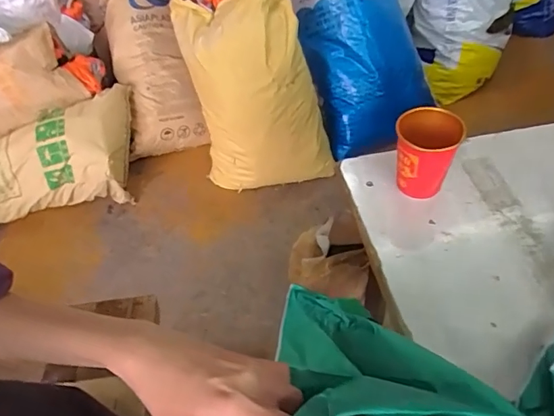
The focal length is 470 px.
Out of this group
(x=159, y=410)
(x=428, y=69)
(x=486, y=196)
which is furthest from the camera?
(x=428, y=69)

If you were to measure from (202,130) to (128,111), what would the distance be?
268 millimetres

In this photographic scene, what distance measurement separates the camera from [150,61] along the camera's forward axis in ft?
5.307

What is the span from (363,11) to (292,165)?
53.0 cm

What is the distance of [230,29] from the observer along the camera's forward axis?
4.410 ft

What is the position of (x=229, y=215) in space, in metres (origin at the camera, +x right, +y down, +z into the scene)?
(-0.155, 0.025, 1.523)

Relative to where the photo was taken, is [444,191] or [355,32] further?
[355,32]

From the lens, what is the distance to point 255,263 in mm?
1352

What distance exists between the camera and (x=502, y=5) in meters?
1.640

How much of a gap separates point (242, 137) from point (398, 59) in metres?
0.613

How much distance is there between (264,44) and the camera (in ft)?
4.327

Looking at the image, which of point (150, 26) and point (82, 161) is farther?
point (150, 26)

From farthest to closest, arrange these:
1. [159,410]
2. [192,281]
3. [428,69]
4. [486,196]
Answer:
1. [428,69]
2. [192,281]
3. [486,196]
4. [159,410]

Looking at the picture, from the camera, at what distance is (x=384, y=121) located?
1.558 m

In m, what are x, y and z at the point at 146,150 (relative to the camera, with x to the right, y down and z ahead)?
(-0.462, -0.202, 1.651)

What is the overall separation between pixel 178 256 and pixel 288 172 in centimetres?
42.7

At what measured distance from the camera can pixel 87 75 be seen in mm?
1536

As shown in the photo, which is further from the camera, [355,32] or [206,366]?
[355,32]

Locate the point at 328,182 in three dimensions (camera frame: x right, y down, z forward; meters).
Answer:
(0.172, -0.084, 1.557)

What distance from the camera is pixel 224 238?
4.746ft

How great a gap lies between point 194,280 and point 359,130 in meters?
0.735

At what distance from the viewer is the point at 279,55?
1325mm

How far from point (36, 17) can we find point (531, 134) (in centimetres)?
148.1
